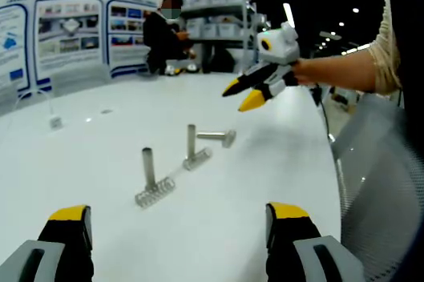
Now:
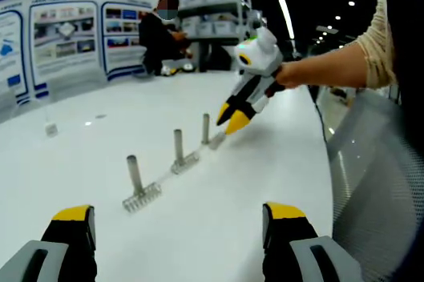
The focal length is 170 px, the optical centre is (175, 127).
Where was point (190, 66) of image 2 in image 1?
[194, 67]
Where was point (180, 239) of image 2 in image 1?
[197, 235]
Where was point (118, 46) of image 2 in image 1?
[122, 45]
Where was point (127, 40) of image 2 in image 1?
[131, 39]
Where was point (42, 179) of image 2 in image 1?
[45, 172]
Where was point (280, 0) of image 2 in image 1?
[284, 4]
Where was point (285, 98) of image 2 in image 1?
[289, 101]
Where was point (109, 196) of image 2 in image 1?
[119, 191]
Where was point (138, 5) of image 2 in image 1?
[143, 4]
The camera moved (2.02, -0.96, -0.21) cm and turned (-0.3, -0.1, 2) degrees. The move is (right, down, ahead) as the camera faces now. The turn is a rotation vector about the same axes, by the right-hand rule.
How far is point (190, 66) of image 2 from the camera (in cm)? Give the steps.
Match in image 1: (194, 67)
Lens distortion: small
With the camera's turn undone = (194, 67) rotated by (0.3, 0.1, -2) degrees = (192, 65)
Shift in x = 192 − 190 = 2 px, too small to triangulate
Estimated depth ≈ 154.6 cm
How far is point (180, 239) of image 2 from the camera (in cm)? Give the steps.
Match in image 1: (197, 235)
Lens distortion: too large to triangulate
Estimated depth ≈ 14.6 cm
